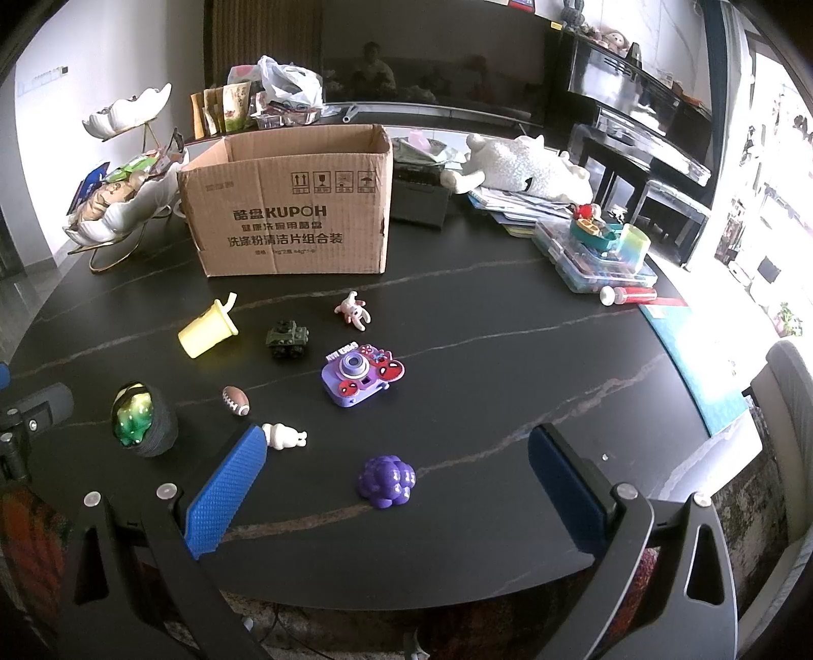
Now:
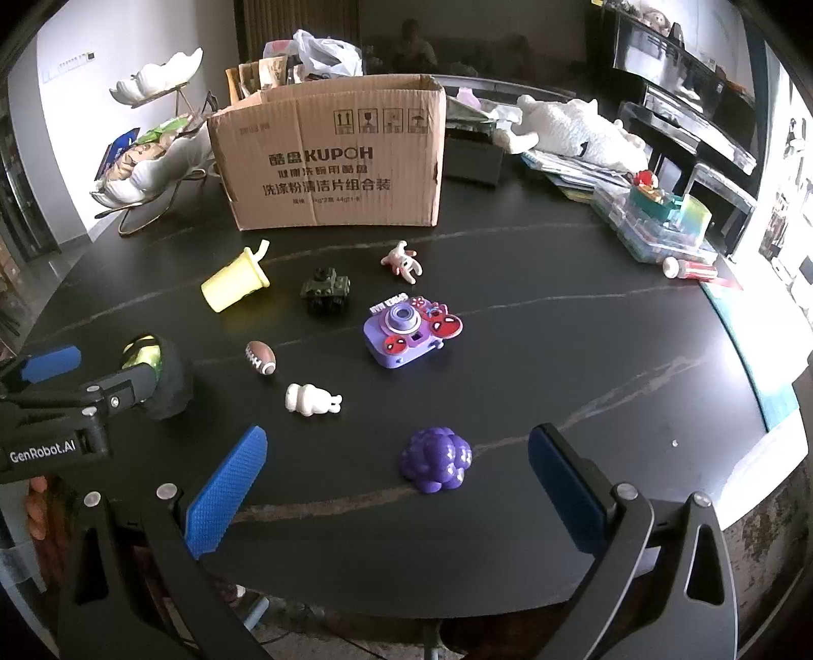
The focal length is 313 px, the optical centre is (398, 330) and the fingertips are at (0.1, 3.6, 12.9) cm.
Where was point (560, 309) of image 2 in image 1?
[496, 345]
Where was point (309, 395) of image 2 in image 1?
[279, 433]
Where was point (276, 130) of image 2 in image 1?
[239, 188]
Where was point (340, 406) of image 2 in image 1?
[305, 441]
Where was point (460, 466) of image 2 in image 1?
[406, 485]
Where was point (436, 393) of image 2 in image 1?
[385, 426]
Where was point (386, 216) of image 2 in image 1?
[338, 265]
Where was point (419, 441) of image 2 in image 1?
[371, 467]
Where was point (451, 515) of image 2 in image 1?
[404, 525]
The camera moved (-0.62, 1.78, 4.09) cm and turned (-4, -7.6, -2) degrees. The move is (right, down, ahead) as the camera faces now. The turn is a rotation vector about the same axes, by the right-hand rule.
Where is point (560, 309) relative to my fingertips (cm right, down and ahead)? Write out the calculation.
Same point in image 1: (496, 345)
Lens distortion: too large to triangulate
Depth by eye ~ 25.0 cm
Right of the camera ~ 14.3 cm
Down from the camera ~ -1.9 cm
From the fingertips = (right, down, depth) - fingertips = (14.3, -1.9, 25.0) - (0.1, 3.6, 12.9) = (14.2, -5.5, 12.1) cm
Between the fingers? no
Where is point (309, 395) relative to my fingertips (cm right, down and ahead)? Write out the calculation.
Same point in image 1: (279, 433)
Lens distortion: too large to triangulate
Depth by eye ~ 18.6 cm
Right of the camera ~ -5.5 cm
Down from the camera ~ 4.0 cm
From the fingertips = (right, down, depth) - fingertips = (-5.5, 4.0, 18.6) - (0.1, 3.6, 12.9) = (-5.6, 0.4, 5.7) cm
Between the fingers? no
